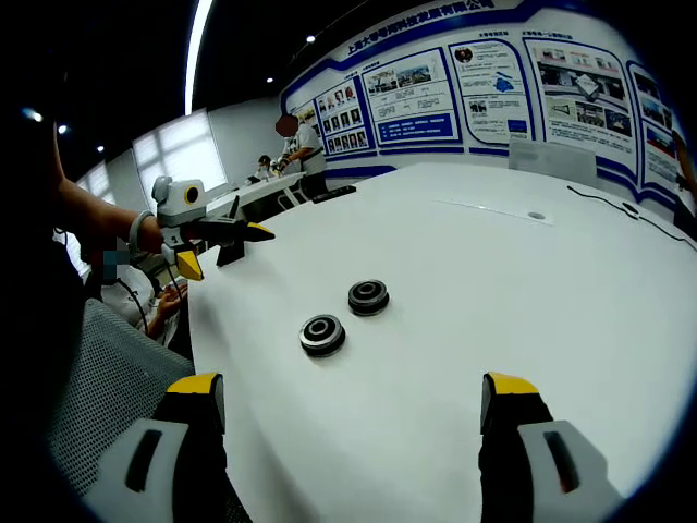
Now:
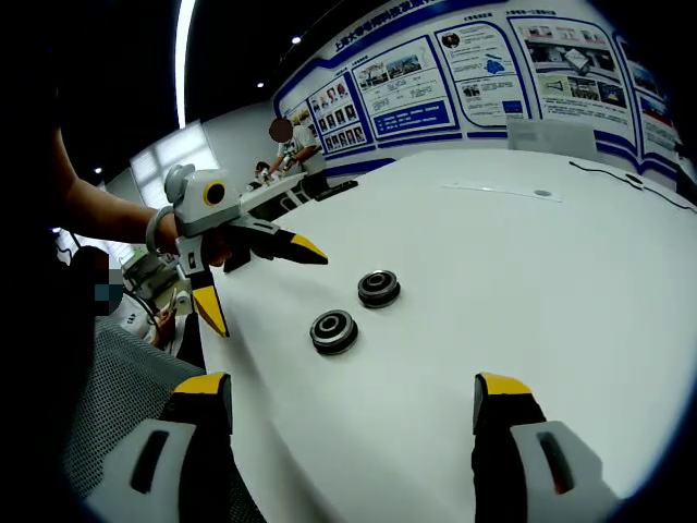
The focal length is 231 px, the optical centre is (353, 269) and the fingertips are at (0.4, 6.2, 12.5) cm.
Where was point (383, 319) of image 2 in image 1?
[373, 328]
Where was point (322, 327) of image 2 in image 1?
[311, 330]
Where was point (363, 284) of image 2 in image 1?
[353, 292]
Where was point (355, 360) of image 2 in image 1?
[344, 365]
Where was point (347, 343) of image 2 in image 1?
[335, 347]
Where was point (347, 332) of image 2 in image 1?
[335, 337]
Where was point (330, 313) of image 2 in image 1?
[319, 317]
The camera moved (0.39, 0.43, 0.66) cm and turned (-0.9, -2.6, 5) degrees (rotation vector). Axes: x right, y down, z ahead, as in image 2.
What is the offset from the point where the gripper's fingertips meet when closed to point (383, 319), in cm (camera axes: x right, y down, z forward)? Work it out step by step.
In image 1: (373, 328)
Lens distortion: small
With the camera's turn undone = (373, 328) rotated by (0.9, 2.6, -5) degrees = (388, 322)
Shift in x = 388 - 383 = 5 px, too small to triangulate
Estimated depth ~ 21.2 cm
Right of the camera ~ 2.9 cm
Down from the camera ~ 4.7 cm
From the fingertips = (right, down, depth) - fingertips = (2.9, 4.7, 21.2) - (0.4, 6.2, 12.5) = (2.5, -1.5, 8.7) cm
Between the fingers? no
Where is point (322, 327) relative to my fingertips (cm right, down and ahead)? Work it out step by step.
In image 1: (311, 330)
Lens distortion: small
With the camera's turn undone = (311, 330) rotated by (0.9, 2.6, -5) degrees = (327, 329)
Shift in x = 327 - 322 = 5 px, too small to triangulate
Estimated depth ~ 20.1 cm
Right of the camera ~ -2.7 cm
Down from the camera ~ 5.2 cm
From the fingertips = (right, down, depth) - fingertips = (-2.7, 5.2, 20.1) - (0.4, 6.2, 12.5) = (-3.1, -1.0, 7.6) cm
Between the fingers? no
